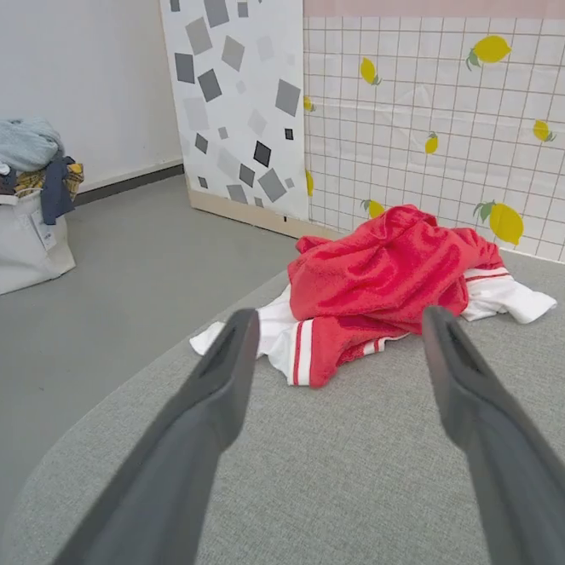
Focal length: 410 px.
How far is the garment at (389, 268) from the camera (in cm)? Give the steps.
Physical span ~ 10.3 cm
Edge pixels: (374, 219), (409, 335)
Span in the image = sqrt((409 - 374)**2 + (335 - 219)**2) = 121 px
Depth = focal length * physical span / span in the image = 410 * 10.3 / 121 = 34.9 cm
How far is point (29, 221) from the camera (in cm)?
106.7
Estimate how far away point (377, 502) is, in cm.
23.5
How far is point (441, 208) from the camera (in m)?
1.039
